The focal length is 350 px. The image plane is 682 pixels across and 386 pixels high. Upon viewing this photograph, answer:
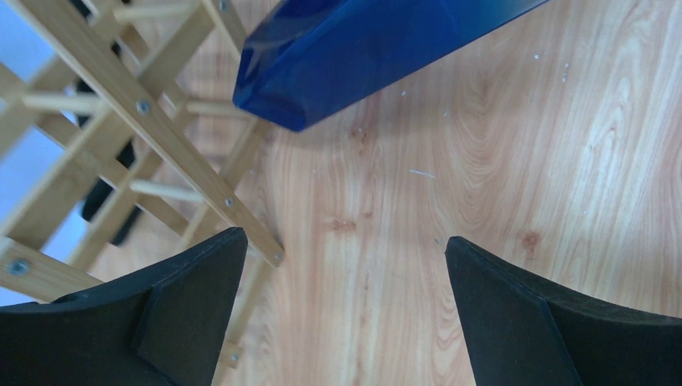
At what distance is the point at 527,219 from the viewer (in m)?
0.281

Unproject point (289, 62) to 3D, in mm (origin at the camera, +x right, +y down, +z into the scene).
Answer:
(-33, -76, 195)

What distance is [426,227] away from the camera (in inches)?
12.43

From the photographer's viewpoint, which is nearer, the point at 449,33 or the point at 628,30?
the point at 449,33

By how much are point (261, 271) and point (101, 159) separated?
7.83 inches

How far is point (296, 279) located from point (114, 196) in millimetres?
196

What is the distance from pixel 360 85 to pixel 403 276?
0.640ft

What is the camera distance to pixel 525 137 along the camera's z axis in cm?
27.0

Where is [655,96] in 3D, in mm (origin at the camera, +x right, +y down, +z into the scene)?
(210, -68, 234)

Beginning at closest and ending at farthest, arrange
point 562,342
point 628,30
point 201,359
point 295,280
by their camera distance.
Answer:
point 562,342, point 201,359, point 628,30, point 295,280

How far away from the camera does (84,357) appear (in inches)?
2.38

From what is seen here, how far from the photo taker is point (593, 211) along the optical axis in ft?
0.857

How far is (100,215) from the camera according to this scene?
0.311m

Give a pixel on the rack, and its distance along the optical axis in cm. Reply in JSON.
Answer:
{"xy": [121, 104], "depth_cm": 19.6}

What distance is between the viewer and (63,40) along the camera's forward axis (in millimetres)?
167

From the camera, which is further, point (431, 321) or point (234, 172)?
point (431, 321)

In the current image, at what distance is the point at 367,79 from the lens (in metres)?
0.204

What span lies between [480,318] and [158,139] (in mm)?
211
